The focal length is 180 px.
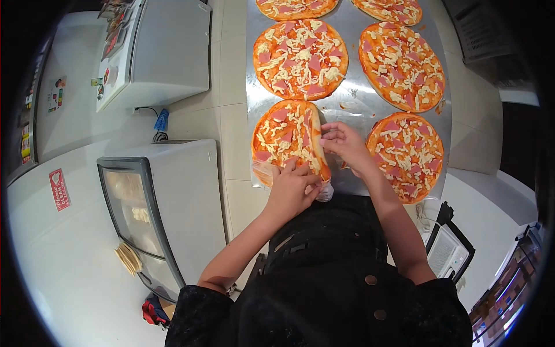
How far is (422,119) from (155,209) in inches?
46.22

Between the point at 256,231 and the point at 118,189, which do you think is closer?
the point at 256,231

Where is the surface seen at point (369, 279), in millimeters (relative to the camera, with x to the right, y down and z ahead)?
(96, 103, 151)

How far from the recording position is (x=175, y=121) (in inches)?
56.29

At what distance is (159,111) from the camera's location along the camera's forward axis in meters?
1.388

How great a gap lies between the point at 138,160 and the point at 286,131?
808mm

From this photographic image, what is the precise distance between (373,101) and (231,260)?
47.6 centimetres

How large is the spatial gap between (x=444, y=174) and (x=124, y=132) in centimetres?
220.9

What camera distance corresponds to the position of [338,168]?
0.440 meters

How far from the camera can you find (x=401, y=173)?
383 mm

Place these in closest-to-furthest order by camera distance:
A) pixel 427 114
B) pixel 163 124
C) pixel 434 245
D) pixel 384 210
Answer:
1. pixel 384 210
2. pixel 427 114
3. pixel 434 245
4. pixel 163 124

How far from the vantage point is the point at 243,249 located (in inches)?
11.89

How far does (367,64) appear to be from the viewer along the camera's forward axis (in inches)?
12.32

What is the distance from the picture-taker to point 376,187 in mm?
276

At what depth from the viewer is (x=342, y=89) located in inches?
14.58

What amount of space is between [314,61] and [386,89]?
0.623 feet

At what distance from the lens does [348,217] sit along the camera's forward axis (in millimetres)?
391

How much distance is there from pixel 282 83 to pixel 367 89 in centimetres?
21.3

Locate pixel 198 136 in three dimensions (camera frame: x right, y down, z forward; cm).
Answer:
(-71.9, -42.0, 142.4)

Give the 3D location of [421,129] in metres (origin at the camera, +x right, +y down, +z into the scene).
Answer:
(0.361, -0.139, 0.328)

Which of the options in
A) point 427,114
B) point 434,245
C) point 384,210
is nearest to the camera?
point 384,210

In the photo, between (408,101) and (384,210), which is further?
(408,101)
